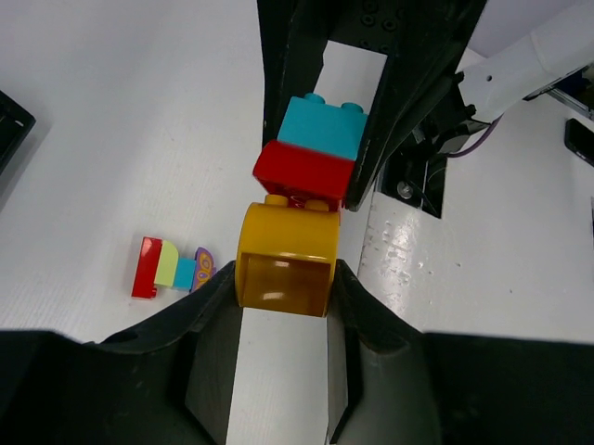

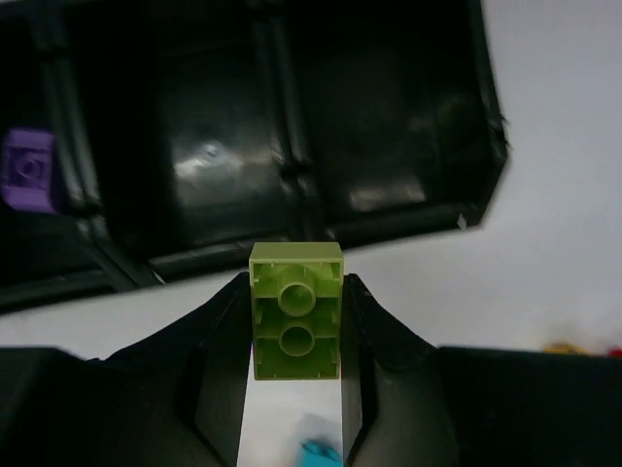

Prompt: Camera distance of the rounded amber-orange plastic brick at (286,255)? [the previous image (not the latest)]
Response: I'd say 11 cm.

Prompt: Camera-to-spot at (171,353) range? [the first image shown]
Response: Around 6 cm.

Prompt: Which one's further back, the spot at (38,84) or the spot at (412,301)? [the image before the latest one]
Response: I'd go with the spot at (412,301).

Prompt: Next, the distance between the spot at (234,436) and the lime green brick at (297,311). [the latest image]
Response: Estimated: 4 cm.

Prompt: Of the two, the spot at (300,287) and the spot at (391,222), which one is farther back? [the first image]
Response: I think the spot at (391,222).

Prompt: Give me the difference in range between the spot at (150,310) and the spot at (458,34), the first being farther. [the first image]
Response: Depth difference is 27 cm.

